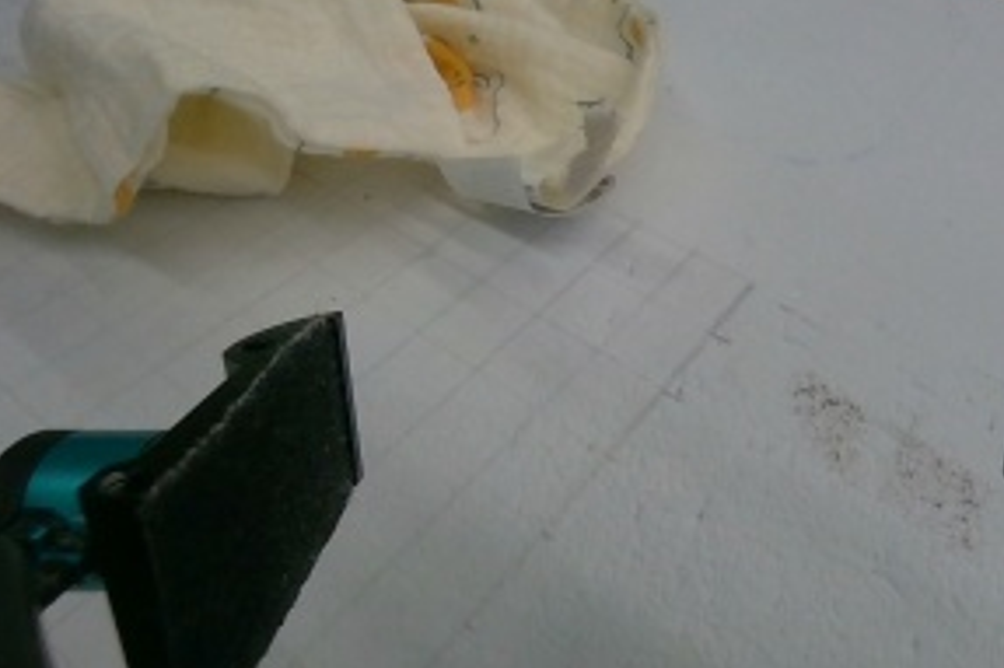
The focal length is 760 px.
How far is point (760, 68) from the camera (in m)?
0.298
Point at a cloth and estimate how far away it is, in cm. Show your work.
Pixel: (295, 47)
Endpoints: (26, 61), (659, 61)
Size in pixels = 659 − 26 = 633 px
Actual size ≈ 18.3 cm
Distance = focal length × actual size ÷ size in pixels = 760 × 18.3 ÷ 633 = 22.0 cm
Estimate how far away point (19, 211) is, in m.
0.212
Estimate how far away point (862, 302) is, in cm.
21.3
